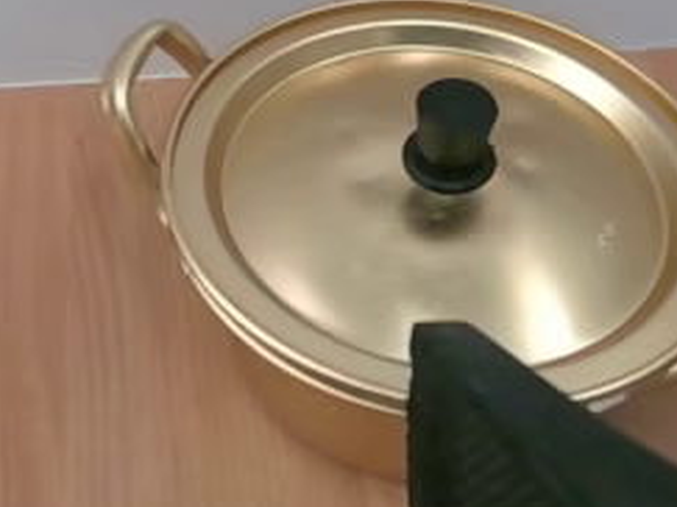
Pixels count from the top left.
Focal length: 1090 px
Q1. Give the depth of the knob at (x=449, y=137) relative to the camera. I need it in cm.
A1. 30.8 cm

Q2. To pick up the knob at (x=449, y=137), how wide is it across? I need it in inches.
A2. 0.9 in

